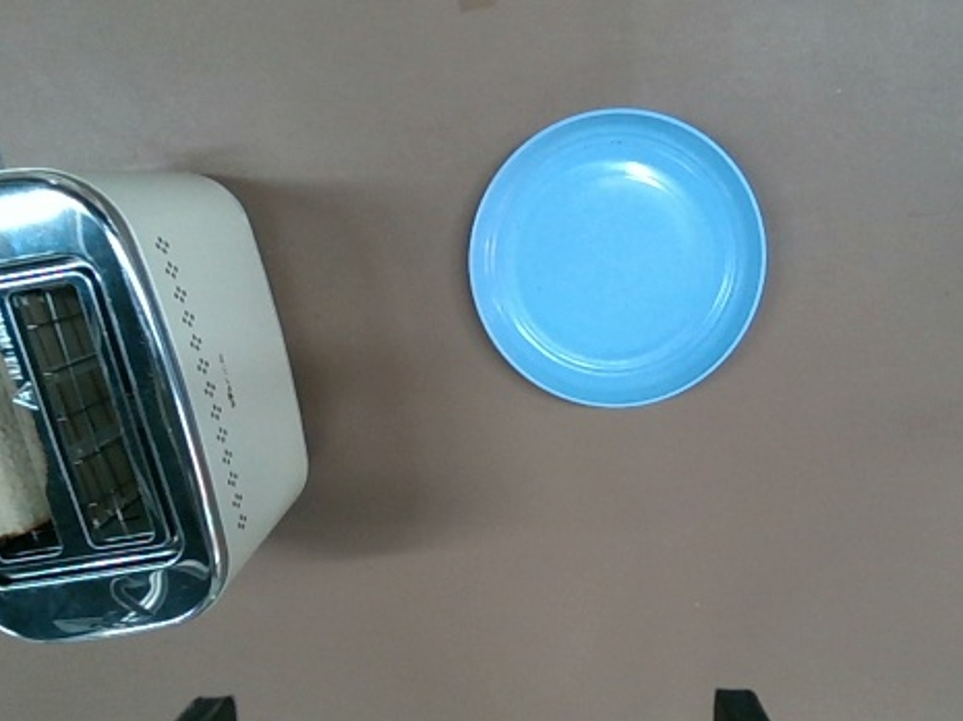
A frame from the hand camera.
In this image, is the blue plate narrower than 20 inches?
Yes

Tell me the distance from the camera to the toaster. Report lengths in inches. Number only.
15.2

